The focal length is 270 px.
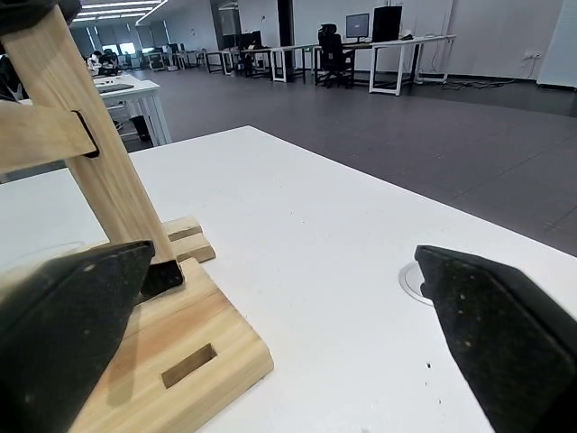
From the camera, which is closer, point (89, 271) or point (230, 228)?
point (89, 271)

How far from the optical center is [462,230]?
12.29 inches

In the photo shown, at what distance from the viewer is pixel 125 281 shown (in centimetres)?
8.2

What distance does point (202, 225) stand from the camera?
36.7 centimetres

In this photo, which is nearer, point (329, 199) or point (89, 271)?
point (89, 271)

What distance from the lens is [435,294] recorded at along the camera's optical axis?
8.4cm

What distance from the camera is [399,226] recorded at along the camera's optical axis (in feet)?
1.082

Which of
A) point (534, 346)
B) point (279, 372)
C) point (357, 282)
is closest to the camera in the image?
point (534, 346)

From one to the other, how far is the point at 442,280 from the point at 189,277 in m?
0.221

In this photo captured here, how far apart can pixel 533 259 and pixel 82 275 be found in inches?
13.79

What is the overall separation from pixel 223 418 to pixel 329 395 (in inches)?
2.76

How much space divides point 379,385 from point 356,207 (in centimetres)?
23.6

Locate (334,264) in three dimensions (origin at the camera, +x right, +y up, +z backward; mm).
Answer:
(49, -34, -284)

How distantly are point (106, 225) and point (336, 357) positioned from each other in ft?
0.643

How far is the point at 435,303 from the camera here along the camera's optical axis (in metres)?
0.084

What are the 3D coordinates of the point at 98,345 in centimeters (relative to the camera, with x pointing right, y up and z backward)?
(-4.8, -2.8, -6.9)

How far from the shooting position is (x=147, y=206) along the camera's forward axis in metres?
0.210

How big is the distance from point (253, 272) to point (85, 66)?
20.6cm

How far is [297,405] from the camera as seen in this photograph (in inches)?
7.02

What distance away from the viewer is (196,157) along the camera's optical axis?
0.597 metres

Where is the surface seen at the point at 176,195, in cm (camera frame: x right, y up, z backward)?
(-18.3, 6.1, -44.9)

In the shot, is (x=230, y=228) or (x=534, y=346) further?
(x=230, y=228)

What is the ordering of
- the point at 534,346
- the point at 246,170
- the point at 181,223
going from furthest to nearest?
the point at 246,170 → the point at 181,223 → the point at 534,346
